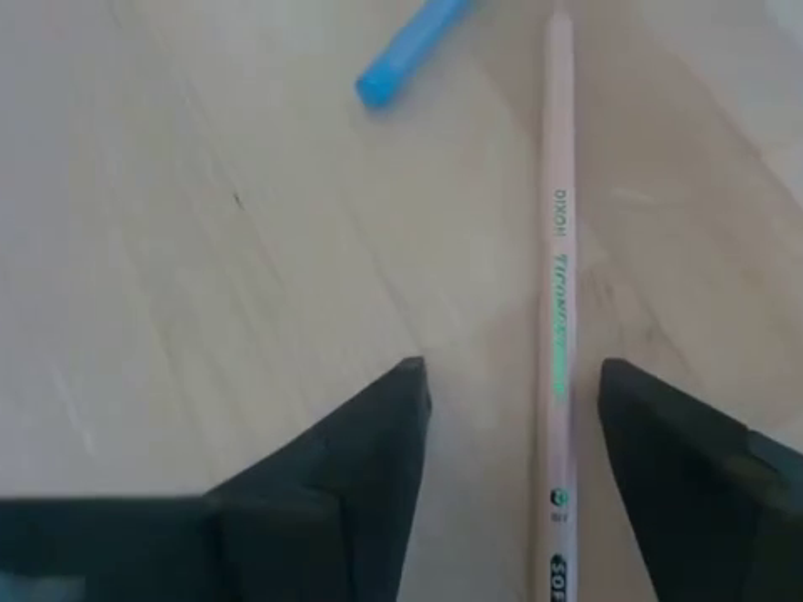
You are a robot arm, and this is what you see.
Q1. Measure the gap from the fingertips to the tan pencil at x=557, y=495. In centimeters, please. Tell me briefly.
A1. About 2.8 cm.

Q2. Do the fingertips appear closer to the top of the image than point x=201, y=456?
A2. Yes.

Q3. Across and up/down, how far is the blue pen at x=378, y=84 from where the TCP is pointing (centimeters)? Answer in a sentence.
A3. Move the gripper 2.7 cm to the left and 5.8 cm up.

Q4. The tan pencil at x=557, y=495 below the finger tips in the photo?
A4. Yes.

